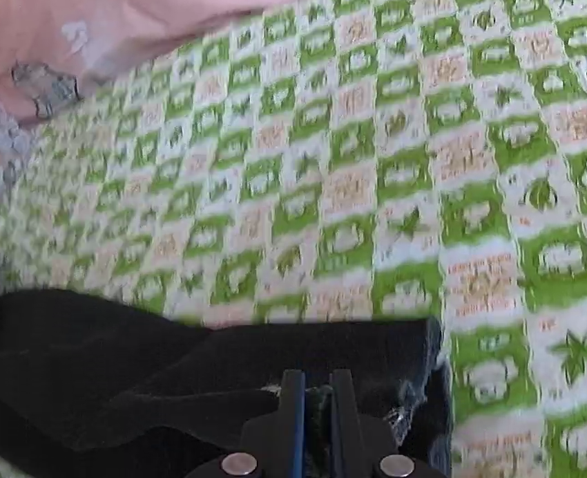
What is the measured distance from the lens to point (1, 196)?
615mm

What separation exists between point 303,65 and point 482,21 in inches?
7.14

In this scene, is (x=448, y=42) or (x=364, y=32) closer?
(x=448, y=42)

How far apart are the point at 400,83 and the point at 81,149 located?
0.430 metres

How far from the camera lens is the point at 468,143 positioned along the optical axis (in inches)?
10.51

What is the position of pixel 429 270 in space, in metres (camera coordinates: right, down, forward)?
(0.076, 0.017, 0.229)

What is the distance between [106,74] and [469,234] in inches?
22.18

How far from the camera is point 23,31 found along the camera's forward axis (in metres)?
0.505

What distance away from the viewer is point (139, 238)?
387 mm

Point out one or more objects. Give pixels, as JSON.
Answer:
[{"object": "pants", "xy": [193, 376]}]

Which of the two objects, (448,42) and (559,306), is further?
(448,42)

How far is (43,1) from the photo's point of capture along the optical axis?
464mm

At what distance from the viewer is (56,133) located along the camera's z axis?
0.596 m

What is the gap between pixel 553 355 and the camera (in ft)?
0.543

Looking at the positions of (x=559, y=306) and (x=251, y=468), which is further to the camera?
(x=559, y=306)

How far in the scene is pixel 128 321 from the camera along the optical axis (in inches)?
11.81

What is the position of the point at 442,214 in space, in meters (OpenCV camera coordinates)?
(0.090, -0.016, 0.247)

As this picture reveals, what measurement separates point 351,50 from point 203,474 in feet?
1.293
